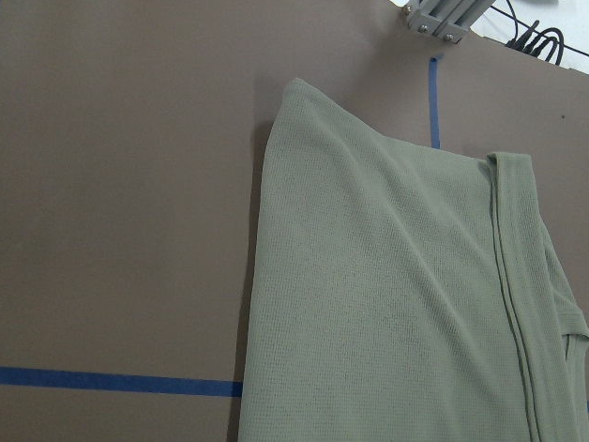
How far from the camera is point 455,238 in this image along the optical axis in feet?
1.33

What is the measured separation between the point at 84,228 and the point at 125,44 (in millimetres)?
161

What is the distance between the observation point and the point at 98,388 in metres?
0.28

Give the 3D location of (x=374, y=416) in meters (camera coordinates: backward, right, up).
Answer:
(-0.324, 0.060, -0.145)

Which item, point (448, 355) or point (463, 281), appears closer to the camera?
point (448, 355)

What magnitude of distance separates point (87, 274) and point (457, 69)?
0.42 m

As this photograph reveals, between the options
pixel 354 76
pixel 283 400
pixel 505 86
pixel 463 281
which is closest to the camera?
pixel 283 400

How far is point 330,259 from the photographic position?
353mm

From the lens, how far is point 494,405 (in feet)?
1.18

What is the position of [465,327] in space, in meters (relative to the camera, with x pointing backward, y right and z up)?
(-0.375, 0.148, -0.092)

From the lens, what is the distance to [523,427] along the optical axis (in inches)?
14.30

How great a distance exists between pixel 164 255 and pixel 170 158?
7.9 centimetres

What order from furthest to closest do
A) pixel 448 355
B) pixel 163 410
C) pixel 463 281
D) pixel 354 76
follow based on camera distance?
pixel 354 76
pixel 463 281
pixel 448 355
pixel 163 410

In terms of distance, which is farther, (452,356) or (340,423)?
(452,356)

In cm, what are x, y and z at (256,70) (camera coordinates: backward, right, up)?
(-39.5, -3.4, 13.6)

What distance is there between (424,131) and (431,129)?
0.01m

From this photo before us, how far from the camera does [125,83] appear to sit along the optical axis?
34.9 centimetres

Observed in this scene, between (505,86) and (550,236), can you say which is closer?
(550,236)

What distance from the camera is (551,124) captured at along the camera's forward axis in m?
0.51

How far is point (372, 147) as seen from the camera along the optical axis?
1.301 feet

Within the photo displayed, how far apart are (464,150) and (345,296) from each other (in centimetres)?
21.5

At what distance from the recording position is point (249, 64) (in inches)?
15.54

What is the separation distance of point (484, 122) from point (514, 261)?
0.16 metres
